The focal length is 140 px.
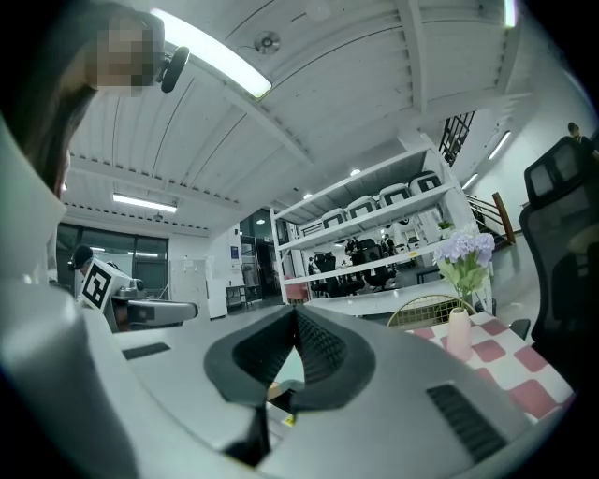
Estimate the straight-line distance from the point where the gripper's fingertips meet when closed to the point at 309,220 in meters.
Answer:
2.07

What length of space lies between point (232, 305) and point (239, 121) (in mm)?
4666

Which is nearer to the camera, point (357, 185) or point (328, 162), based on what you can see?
point (357, 185)

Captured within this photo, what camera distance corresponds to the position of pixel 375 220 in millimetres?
1310

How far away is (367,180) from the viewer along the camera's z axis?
4.321 feet

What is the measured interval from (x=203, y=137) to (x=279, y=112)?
3.406 feet

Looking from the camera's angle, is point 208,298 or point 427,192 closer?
point 427,192

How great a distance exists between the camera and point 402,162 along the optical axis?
1.08 meters

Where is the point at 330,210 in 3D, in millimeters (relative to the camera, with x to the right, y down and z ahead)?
(450, -393, 1911)

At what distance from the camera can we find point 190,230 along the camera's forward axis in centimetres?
368.8

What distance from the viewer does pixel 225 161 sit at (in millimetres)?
1926

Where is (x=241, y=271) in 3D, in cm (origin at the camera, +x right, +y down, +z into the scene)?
(-195.0, 115.8, 465.2)

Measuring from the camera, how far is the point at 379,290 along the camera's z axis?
2304 mm

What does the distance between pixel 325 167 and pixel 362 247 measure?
154.1 centimetres

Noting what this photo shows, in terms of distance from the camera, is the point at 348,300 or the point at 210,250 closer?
the point at 348,300

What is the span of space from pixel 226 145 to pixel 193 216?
7.961 feet

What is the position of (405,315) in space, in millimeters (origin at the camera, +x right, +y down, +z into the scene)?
(672, 485, 696)

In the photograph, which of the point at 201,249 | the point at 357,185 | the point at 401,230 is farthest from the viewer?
the point at 401,230

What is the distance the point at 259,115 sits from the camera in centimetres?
119.5

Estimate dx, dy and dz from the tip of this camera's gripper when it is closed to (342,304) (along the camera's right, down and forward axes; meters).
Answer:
(0.468, 0.644, 1.271)

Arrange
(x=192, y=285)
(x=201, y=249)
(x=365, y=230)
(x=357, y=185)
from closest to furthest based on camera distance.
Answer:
(x=357, y=185)
(x=365, y=230)
(x=192, y=285)
(x=201, y=249)

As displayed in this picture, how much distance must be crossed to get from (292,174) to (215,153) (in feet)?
4.35

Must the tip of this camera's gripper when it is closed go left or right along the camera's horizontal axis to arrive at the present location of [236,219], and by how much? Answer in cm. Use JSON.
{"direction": "left", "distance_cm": 162.2}

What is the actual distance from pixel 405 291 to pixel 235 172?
291.8 cm

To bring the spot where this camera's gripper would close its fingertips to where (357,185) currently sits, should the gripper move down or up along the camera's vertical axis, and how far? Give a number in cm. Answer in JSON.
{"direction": "up", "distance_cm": 62.1}

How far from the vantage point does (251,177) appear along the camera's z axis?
7.916ft

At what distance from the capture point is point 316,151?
6.837ft
